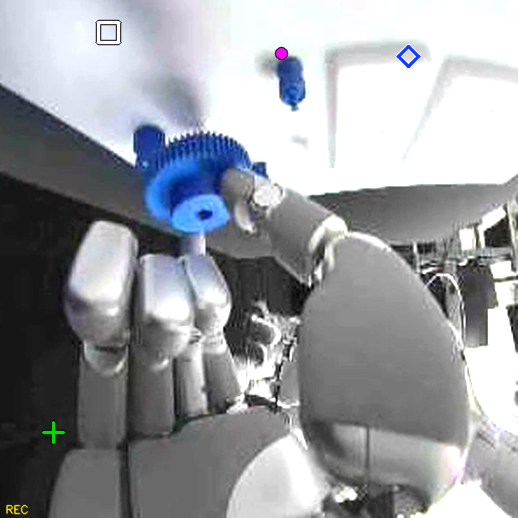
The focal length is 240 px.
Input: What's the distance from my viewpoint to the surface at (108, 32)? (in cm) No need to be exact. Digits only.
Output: 7
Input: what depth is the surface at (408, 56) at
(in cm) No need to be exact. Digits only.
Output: 9
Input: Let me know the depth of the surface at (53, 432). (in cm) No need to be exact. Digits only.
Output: 36
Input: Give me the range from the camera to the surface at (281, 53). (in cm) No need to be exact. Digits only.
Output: 10
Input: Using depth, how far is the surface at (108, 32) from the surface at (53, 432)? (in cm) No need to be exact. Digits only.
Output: 65
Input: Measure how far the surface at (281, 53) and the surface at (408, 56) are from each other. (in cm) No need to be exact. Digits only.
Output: 6
